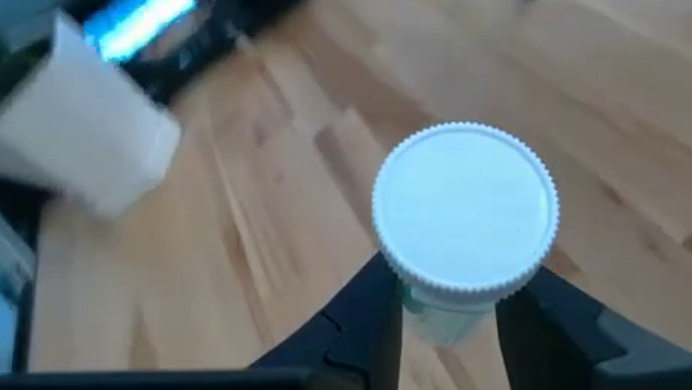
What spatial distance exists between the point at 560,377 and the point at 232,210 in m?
0.37

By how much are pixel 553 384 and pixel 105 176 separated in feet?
1.56

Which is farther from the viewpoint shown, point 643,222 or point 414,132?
point 414,132

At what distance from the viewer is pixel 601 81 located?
0.29 metres

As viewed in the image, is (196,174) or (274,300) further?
(196,174)

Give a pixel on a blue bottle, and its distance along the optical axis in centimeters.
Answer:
(463, 221), 6.5 centimeters

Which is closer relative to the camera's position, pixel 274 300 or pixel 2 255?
pixel 274 300

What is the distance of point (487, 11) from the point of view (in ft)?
1.24

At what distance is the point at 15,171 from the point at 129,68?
15.9cm

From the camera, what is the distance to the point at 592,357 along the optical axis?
0.189 feet

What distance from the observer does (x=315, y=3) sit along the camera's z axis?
53.0 centimetres

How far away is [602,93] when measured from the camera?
0.28m

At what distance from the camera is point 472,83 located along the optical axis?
1.133ft

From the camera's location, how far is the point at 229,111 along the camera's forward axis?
1.651ft

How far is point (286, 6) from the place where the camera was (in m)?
0.55

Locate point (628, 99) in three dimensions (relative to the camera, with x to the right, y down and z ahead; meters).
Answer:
(0.169, -0.057, 0.271)

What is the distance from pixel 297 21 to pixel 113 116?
0.675 feet

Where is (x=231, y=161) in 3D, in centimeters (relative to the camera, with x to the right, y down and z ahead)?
(-10.2, -3.1, 45.5)
